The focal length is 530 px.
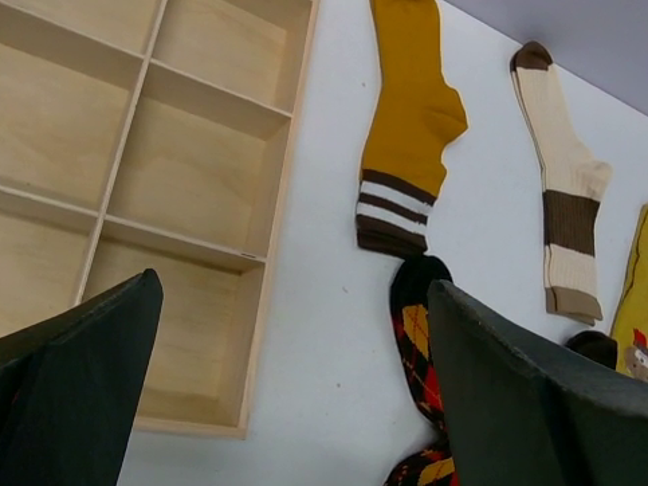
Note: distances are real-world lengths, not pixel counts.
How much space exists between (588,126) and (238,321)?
20.52 inches

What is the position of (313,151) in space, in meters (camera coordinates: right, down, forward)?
(-0.009, -0.078, 0.444)

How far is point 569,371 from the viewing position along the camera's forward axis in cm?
8.6

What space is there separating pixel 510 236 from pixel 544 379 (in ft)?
1.61

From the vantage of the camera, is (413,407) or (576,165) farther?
(576,165)

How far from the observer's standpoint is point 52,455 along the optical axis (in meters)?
0.09

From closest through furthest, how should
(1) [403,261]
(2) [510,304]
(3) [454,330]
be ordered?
(3) [454,330], (1) [403,261], (2) [510,304]

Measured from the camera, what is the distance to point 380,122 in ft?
1.58

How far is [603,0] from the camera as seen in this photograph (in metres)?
0.54

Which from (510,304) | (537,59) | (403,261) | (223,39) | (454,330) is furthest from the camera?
(537,59)

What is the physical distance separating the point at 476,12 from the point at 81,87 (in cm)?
43.5

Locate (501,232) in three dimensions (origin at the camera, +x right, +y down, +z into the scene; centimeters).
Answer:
(18.0, -1.0, 53.8)

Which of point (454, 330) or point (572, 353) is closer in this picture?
point (572, 353)

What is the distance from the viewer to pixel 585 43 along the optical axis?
1.993ft

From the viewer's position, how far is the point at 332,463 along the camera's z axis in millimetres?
400

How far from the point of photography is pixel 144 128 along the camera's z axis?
37.3 centimetres

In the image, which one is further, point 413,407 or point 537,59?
point 537,59

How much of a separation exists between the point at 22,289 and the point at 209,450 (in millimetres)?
160

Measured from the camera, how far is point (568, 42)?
0.61 m

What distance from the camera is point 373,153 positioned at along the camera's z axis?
1.537 feet

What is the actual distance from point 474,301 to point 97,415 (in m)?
0.09

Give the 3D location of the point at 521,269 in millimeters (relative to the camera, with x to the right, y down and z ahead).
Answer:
(202, 27, 543)

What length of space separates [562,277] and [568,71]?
274 mm
